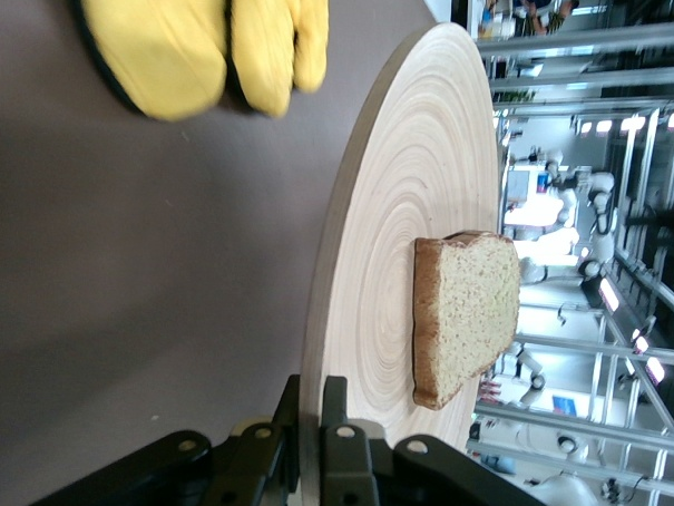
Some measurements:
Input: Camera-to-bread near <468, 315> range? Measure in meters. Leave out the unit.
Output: 0.298
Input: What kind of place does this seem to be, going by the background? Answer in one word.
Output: Lab
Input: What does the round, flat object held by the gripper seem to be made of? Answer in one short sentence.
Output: It seems to be made of wood.
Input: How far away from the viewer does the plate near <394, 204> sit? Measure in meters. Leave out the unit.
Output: 0.227
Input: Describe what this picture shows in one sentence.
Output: A black gripper is gripping the edge of a round wooden board with a slice of bread on it, with yellow and black gloves nearby and robot arms and metal frames in the background.
